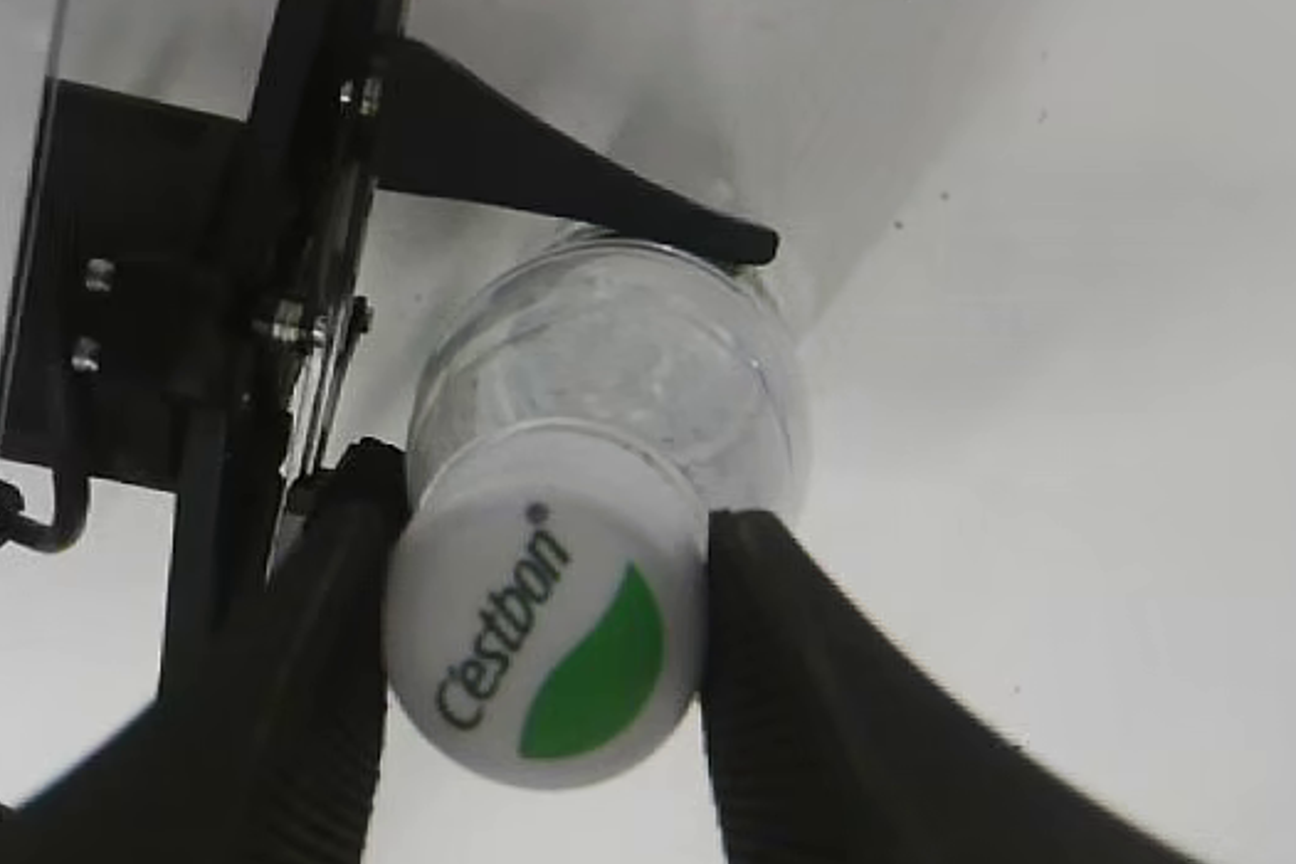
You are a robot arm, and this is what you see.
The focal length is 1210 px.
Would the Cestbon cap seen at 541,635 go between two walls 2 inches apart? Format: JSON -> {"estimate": true}
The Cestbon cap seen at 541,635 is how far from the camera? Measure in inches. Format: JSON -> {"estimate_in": 4.3}
